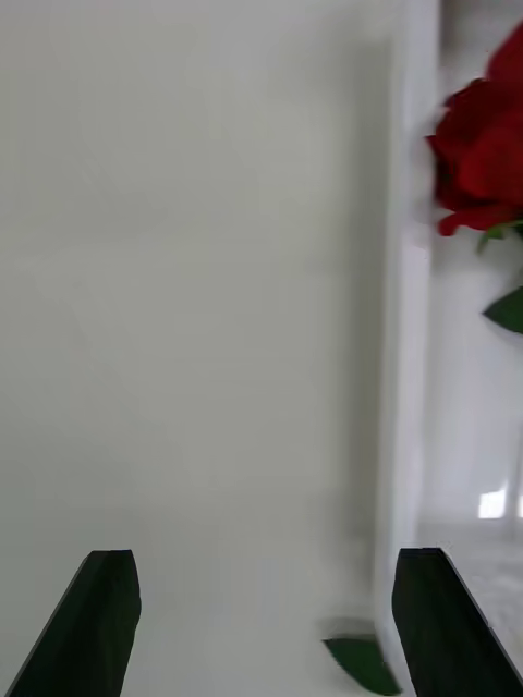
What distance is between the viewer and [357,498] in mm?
259

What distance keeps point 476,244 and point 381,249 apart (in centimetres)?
4.8

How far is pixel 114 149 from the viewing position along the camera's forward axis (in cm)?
24.4

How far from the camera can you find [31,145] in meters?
0.252

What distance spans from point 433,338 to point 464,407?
1.73 inches

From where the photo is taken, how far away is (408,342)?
0.237m

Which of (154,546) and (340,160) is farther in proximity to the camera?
(154,546)

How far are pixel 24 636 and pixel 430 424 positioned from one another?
0.337 meters

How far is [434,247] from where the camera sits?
0.733 feet

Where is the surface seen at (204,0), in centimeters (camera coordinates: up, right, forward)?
(18.4, -2.7, 22.3)

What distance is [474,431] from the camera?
0.786ft

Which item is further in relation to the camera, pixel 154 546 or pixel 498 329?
pixel 154 546

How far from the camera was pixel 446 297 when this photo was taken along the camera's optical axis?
0.746 ft

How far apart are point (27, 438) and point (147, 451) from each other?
8.6 cm

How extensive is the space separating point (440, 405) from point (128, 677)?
0.302 metres

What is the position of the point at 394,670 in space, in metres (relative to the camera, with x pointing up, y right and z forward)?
(-0.201, 0.087, 0.265)

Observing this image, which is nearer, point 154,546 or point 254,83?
point 254,83

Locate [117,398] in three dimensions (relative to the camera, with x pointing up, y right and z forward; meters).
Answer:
(-0.031, -0.088, 0.273)

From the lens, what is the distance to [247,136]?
0.231 meters

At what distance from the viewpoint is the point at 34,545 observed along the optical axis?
12.02 inches

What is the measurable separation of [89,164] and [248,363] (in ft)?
0.487
